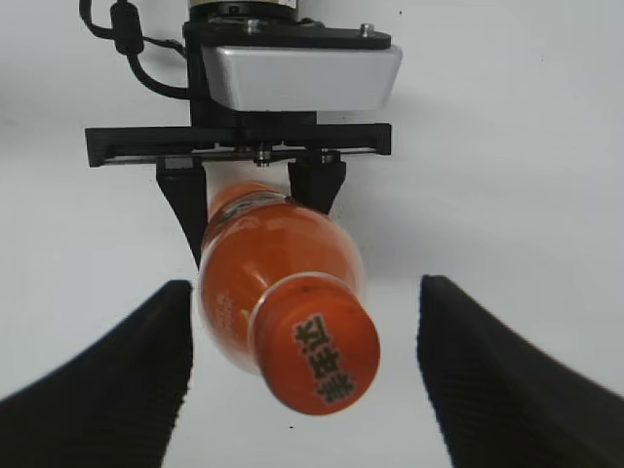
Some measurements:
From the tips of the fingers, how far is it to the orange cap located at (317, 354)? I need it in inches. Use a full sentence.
The orange cap located at (317, 354) is located 0.5 inches from the end effector's fingertips.

